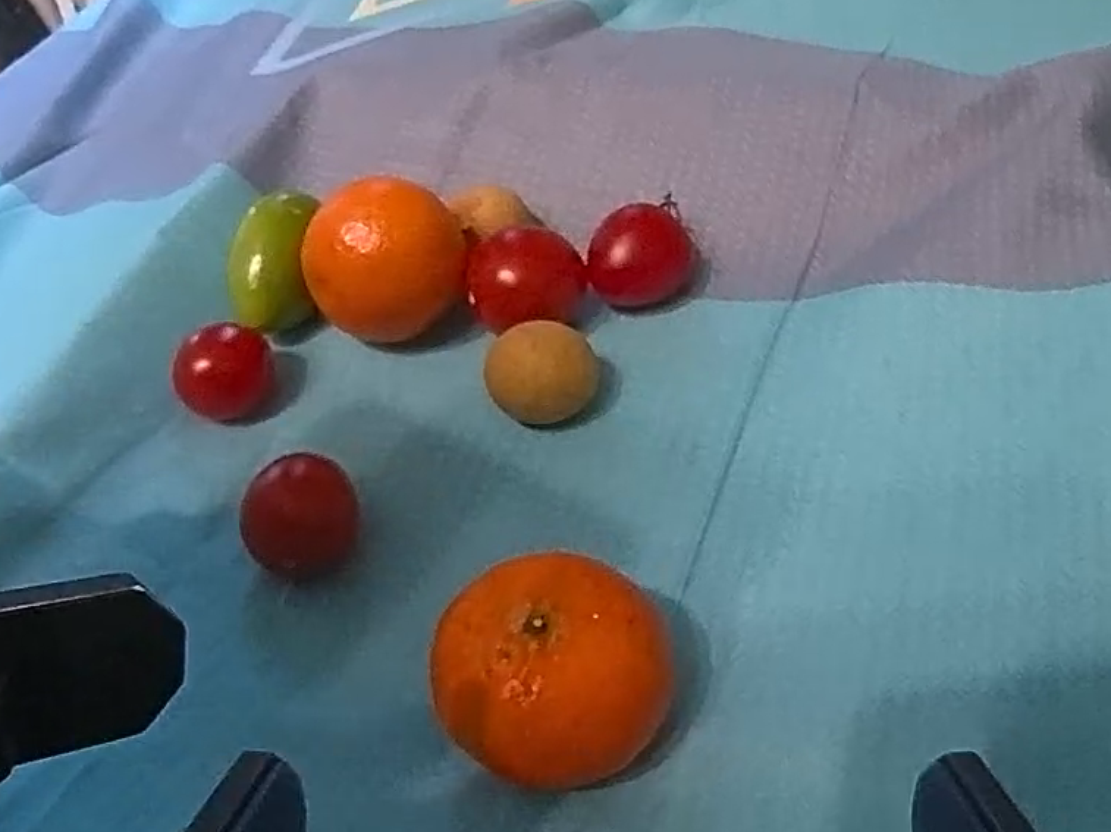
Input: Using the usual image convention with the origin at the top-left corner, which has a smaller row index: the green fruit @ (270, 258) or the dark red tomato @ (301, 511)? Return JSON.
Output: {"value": "the green fruit"}
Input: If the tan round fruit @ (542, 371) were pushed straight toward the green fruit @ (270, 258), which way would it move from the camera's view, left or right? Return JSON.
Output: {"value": "left"}
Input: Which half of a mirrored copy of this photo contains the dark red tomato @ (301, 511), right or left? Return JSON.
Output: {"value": "right"}
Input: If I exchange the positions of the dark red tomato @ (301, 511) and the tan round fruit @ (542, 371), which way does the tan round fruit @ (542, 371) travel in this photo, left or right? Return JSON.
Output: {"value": "left"}
